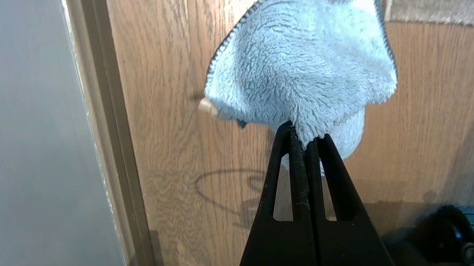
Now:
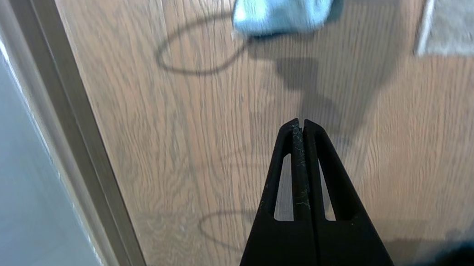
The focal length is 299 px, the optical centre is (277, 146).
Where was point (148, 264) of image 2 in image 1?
[151, 228]
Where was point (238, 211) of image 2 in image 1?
[236, 169]
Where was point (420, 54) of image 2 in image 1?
[386, 21]
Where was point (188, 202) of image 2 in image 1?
[192, 159]
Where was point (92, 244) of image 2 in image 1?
[106, 187]
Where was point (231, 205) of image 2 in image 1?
[230, 162]
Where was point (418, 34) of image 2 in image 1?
[384, 4]
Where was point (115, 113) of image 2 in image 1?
[137, 70]
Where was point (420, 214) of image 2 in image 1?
[398, 174]
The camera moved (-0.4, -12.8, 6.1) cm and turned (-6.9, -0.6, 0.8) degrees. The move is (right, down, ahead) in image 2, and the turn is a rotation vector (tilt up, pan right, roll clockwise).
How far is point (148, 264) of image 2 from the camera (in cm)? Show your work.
Same point in image 1: (151, 228)
Lens distortion: small
With the camera's turn undone = (151, 228) rotated by (6.9, 0.6, -0.8) degrees = (159, 192)
Parallax in y = 192 - 264 = -72 px
Pixels from centre = 192 - 146 = 46 px
Depth = (focal length * move down - pixels from centre * move ahead) / parallax = (299 * (-12.8) - 46 * 6.1) / (-72) = (-3827.2 - 280.6) / (-72) = -4107.8 / (-72) = 57.1 cm
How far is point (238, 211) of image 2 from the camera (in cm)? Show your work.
Same point in image 1: (236, 169)
Lens distortion: small
With the camera's turn undone = (236, 169) rotated by (6.9, 0.6, -0.8) degrees = (239, 133)
Parallax in y = 133 - 211 = -78 px
Pixels from centre = 133 - 146 = -13 px
Depth = (focal length * move down - pixels from centre * move ahead) / parallax = (299 * (-12.8) - (-13) * 6.1) / (-78) = (-3827.2 - (-79.3)) / (-78) = -3747.9 / (-78) = 48.1 cm
